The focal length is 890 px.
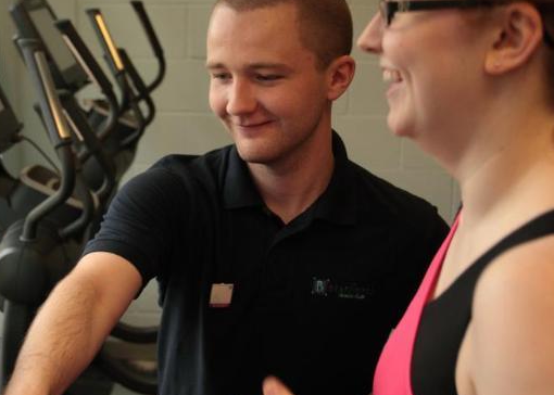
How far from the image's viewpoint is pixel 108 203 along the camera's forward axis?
291 cm

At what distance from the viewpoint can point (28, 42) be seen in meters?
1.78

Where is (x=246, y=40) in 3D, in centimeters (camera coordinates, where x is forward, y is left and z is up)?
(142, 5, 25)

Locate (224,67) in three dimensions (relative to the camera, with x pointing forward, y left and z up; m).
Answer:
(1.44, 0.09, 0.21)

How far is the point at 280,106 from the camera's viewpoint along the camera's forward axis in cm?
144

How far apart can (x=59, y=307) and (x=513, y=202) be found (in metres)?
0.67

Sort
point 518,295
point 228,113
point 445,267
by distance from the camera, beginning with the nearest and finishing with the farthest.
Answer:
point 518,295, point 445,267, point 228,113

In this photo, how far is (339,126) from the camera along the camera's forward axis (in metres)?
3.66

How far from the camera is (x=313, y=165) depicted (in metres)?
1.51

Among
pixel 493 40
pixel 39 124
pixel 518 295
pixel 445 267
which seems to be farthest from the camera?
pixel 39 124

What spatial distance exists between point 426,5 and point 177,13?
9.31ft

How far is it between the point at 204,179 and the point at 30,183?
30.3 inches

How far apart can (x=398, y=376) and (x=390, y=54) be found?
33 cm

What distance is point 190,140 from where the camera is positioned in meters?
3.66

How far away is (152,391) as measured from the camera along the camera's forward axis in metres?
2.77

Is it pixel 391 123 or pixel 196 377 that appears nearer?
pixel 391 123

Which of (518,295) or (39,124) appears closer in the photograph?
(518,295)

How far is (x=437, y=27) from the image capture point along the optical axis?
82 centimetres

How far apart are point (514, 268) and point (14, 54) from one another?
3.06m

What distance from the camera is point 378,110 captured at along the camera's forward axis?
3652 mm

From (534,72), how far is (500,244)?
6.3 inches

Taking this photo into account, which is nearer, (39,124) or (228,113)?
(228,113)

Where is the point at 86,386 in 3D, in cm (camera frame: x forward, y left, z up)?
(286, 62, -62)
